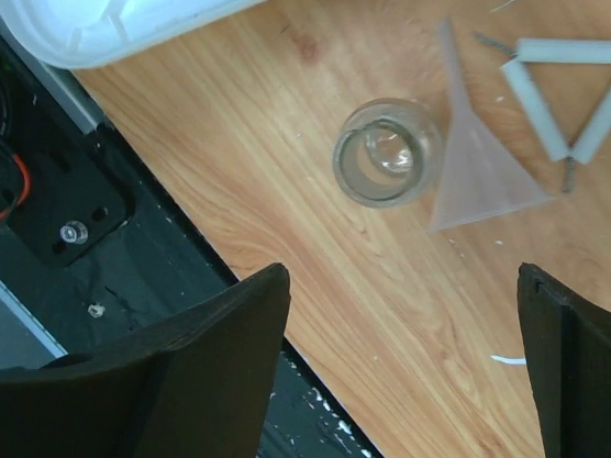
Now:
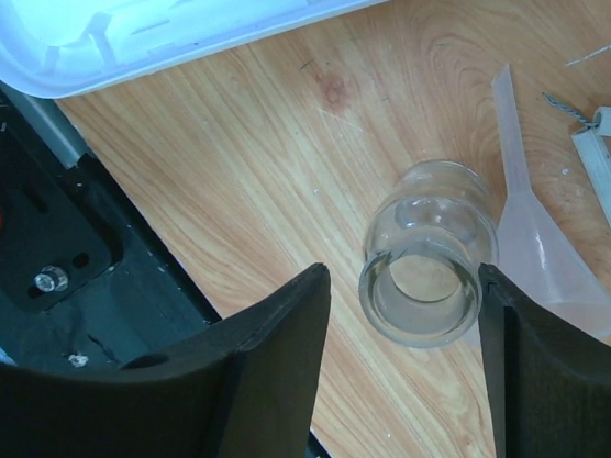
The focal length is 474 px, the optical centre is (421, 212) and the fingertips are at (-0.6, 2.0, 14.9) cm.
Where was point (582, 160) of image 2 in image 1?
[511, 86]
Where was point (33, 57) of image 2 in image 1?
[60, 39]
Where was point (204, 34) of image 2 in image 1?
[201, 8]
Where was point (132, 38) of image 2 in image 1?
[142, 18]
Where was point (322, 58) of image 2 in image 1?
[297, 23]
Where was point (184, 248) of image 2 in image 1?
[187, 198]
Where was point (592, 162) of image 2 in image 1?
[519, 86]
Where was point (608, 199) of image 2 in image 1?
[534, 116]
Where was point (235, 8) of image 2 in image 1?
out of view
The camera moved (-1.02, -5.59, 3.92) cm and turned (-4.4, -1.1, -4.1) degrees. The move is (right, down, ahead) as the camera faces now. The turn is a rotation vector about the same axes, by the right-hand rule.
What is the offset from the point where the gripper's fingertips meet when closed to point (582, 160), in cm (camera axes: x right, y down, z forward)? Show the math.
In image 1: (511, 86)
Lens distortion: small
Corrected for the turn = (511, 86) rotated by (4.4, 1.1, 4.1) degrees = (533, 53)
Disparity in y = 53 - 160 = -107 px
Pixels from centre = 53 - 212 = -159 px
Depth = (focal length * move down - pixels from centre * move ahead) / disparity = (474 * (-5.59) - (-159) * 3.92) / (-107) = (-2649.66 - (-623.28)) / (-107) = -2026.38 / (-107) = 18.9 cm
Right of the camera = (x - centre x) * depth / focal length = (582 - 421) * 18.9 / 474 = 6.4 cm
Down from the camera = (y - centre y) * depth / focal length = (160 - 212) * 18.9 / 474 = -2.1 cm
From the fingertips = (right, down, depth) - fingertips = (6.4, -2.1, 18.9) - (-0.6, 2.0, 14.9) = (7.0, -4.1, 4.0) cm
If I closed now, would that point be between the fingertips? no
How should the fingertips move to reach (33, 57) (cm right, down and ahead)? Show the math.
In image 1: (60, 39)
Lens distortion: small
Corrected for the turn = (60, 39) rotated by (4.4, 1.1, 4.1) degrees = (77, -27)
Disparity in y = -27 - 57 = -84 px
Pixels from centre = -27 - 212 = -239 px
Depth = (focal length * move down - pixels from centre * move ahead) / disparity = (474 * (-5.59) - (-239) * 3.92) / (-84) = (-2649.66 - (-936.88)) / (-84) = -1712.78 / (-84) = 20.4 cm
Right of the camera ~ -16.9 cm
Down from the camera ~ -6.8 cm
From the fingertips = (right, down, depth) - fingertips = (-16.9, -6.8, 20.4) - (-0.6, 2.0, 14.9) = (-16.3, -8.8, 5.5) cm
If I closed now, would that point be between the fingertips? no
